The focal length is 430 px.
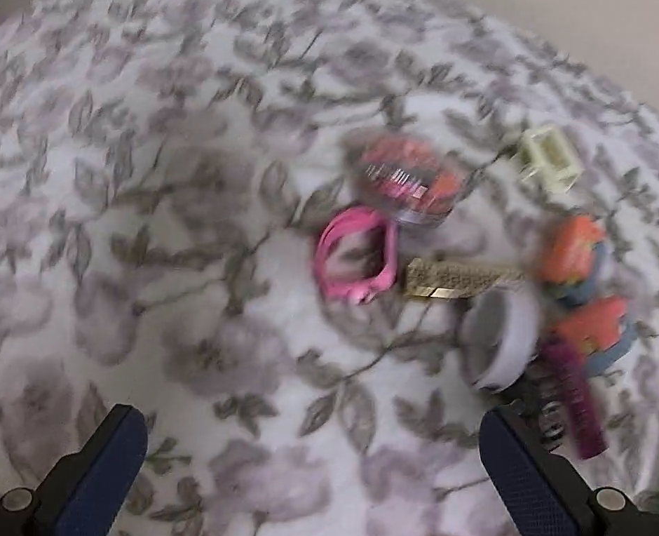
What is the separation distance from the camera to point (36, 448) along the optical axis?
19.8 cm

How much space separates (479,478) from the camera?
215 mm

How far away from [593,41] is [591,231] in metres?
0.301

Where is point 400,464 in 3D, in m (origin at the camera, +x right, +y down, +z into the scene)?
(0.040, 0.107, 0.217)

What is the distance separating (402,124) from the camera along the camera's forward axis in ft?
1.090

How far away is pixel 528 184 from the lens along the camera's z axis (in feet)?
1.036

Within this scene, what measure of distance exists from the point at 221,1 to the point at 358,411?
452mm

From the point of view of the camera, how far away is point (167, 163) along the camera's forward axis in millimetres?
298

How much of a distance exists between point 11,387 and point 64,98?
273 mm

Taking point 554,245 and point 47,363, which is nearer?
point 47,363

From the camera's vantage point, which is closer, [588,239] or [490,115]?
[588,239]

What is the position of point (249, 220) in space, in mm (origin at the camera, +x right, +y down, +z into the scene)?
(-53, -31, 279)

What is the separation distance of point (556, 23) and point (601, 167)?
8.44 inches

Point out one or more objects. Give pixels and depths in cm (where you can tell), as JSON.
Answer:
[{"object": "white ring-shaped roll", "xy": [500, 339]}, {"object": "cream plastic block", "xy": [547, 158], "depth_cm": 30.4}]

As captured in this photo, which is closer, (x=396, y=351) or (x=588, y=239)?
(x=396, y=351)

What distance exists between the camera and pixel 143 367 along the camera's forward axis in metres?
0.230

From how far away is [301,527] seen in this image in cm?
19.7

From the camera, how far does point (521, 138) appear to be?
31.4 centimetres
